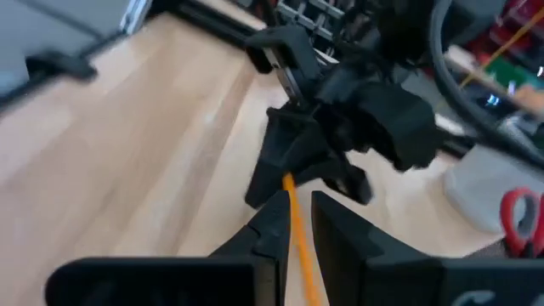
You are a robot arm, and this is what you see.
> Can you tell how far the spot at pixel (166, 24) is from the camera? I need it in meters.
About 0.428 meters from the camera.
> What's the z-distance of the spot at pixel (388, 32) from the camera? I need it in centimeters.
That's 20.4 centimeters.
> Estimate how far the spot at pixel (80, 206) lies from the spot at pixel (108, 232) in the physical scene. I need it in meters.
0.030 meters or so.
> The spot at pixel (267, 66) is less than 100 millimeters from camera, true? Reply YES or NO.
NO.
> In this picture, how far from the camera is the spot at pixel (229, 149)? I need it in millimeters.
314 millimeters.
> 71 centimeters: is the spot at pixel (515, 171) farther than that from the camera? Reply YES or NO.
NO.
